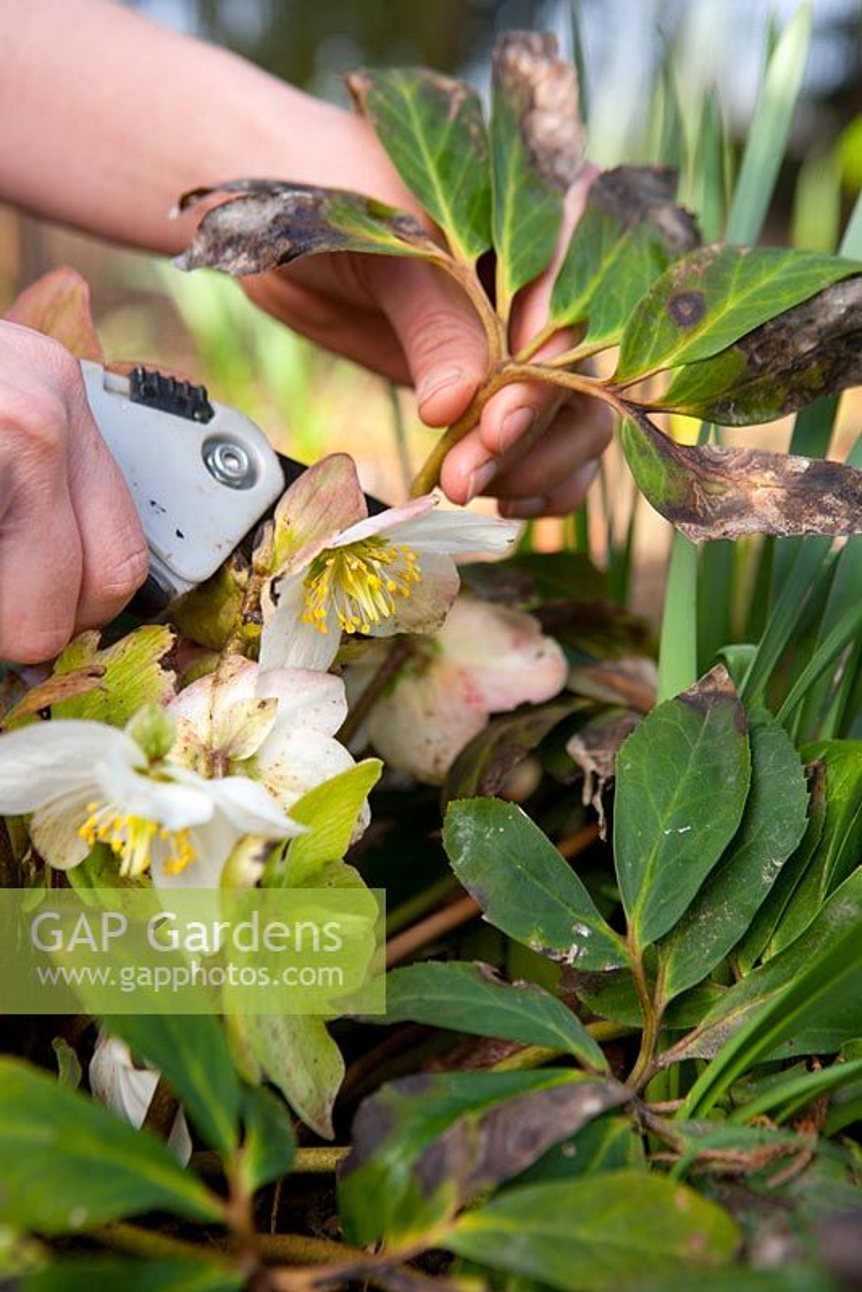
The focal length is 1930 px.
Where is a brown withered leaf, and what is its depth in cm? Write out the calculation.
Position in the image: (294, 225)
Opposite edges: (181, 209), (423, 228)
Size in the image = √((423 - 181)² + (228 - 209)²) = 243 px
Physical size ≈ 6.5 cm
Depth = focal length · physical size / size in the image = 1930 · 6.5 / 243 = 51.6 cm
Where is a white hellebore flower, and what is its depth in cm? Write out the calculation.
Position in the image: (360, 567)
Opposite edges: (263, 606), (512, 522)
Size in the image = √((512 - 263)² + (606 - 522)²) = 263 px
Physical size ≈ 6.5 cm
Depth = focal length · physical size / size in the image = 1930 · 6.5 / 263 = 47.7 cm
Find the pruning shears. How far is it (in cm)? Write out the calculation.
Position in the image: (188, 474)
Opposite edges: (133, 370), (230, 554)
Size in the image = √((230 - 133)² + (554 - 370)²) = 208 px
Physical size ≈ 5.5 cm
Depth = focal length · physical size / size in the image = 1930 · 5.5 / 208 = 51.0 cm
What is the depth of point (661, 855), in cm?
43.9
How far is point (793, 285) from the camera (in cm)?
49.0
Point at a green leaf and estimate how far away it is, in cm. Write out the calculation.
Position in the image: (743, 858)
Opposite edges: (672, 997), (791, 742)
Size in the image = √((791 - 672)² + (997 - 742)²) = 281 px
Physical size ≈ 6.5 cm
Depth = focal length · physical size / size in the image = 1930 · 6.5 / 281 = 44.6 cm
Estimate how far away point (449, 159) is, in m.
0.56
